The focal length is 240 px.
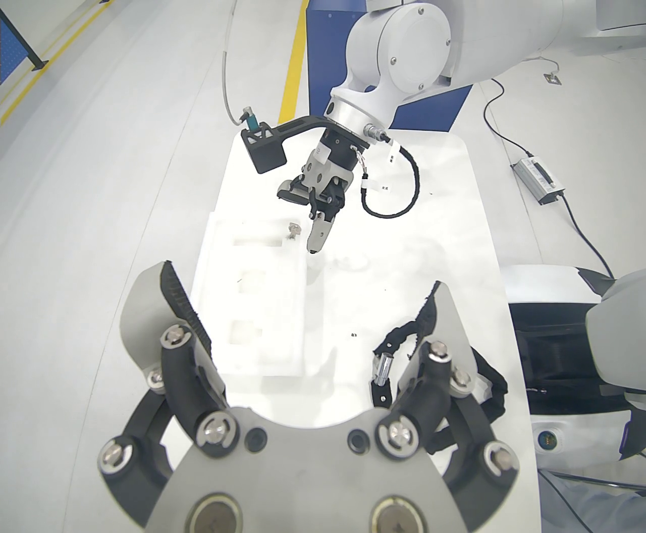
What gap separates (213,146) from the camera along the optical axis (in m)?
1.45

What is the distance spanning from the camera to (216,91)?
5.471 ft

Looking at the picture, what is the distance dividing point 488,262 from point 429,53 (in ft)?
1.31

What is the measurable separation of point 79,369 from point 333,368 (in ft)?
4.00

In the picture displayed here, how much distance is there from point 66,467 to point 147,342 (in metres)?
1.42

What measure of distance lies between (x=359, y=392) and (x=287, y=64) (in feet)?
7.40

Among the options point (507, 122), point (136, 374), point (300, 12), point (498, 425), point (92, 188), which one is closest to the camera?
point (498, 425)

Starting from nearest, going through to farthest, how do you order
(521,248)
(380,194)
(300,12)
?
(380,194)
(521,248)
(300,12)

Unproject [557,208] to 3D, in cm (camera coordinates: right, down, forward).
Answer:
(137.6, -34.5, 124.3)

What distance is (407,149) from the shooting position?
1.958ft

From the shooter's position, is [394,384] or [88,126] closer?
[394,384]

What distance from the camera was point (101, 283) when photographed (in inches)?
44.54

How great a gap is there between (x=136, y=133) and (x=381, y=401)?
2039mm

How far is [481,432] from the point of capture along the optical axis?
67 millimetres

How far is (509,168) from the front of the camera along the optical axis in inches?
53.40

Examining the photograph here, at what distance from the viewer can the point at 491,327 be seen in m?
0.42

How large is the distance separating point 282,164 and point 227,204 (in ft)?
1.05

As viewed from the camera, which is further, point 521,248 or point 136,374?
point 521,248

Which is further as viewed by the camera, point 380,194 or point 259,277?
point 380,194

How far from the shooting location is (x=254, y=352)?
385 millimetres

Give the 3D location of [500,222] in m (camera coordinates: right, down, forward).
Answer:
(1.004, -0.255, 1.222)

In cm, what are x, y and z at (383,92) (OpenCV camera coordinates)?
(7.9, -18.8, 24.6)

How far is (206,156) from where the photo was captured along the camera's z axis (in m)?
1.42
